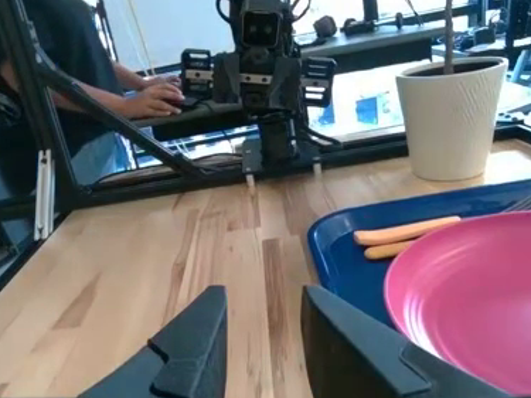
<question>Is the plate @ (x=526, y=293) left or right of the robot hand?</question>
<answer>right</answer>
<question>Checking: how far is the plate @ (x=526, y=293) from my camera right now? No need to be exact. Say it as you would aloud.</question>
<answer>thirty-five centimetres</answer>
